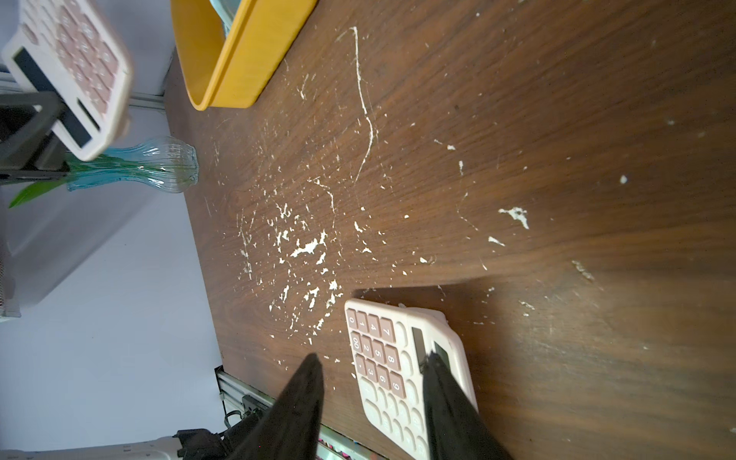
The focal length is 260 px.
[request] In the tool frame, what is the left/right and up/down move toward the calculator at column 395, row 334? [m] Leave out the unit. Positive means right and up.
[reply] 0.020, -0.076
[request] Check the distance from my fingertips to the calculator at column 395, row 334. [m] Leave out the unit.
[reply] 0.116
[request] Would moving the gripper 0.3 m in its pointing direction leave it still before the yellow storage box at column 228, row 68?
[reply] no
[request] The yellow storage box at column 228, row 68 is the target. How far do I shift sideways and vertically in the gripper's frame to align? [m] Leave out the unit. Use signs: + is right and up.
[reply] -0.143, 0.104
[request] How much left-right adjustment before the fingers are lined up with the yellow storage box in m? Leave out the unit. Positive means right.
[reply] -0.143
